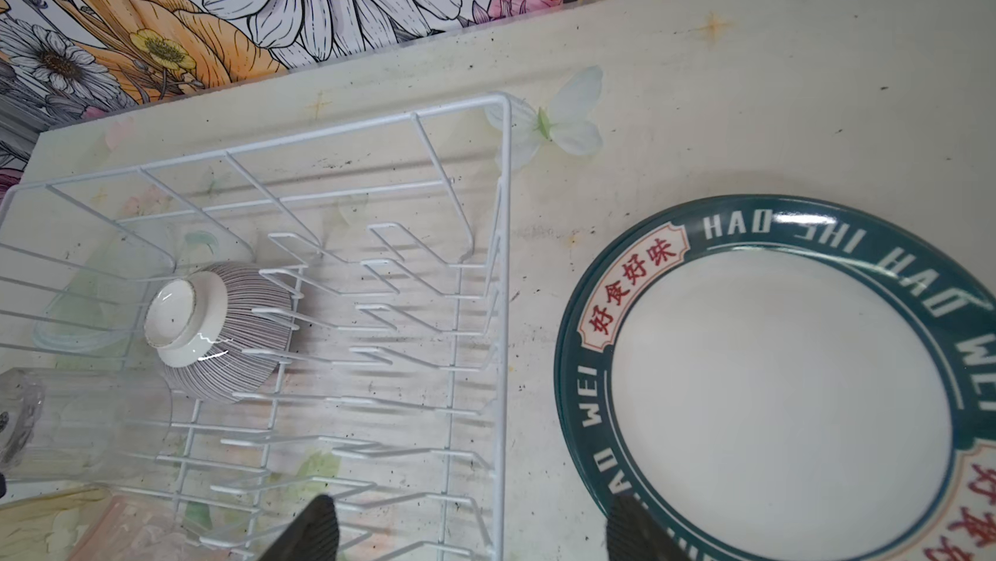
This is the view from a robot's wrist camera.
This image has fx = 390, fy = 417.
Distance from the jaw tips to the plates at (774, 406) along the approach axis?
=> ~9.9 cm
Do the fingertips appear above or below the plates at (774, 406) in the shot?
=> below
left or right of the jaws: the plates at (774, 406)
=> right
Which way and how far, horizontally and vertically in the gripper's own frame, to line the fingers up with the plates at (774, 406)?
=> right: 16.5 cm, then down: 5.9 cm
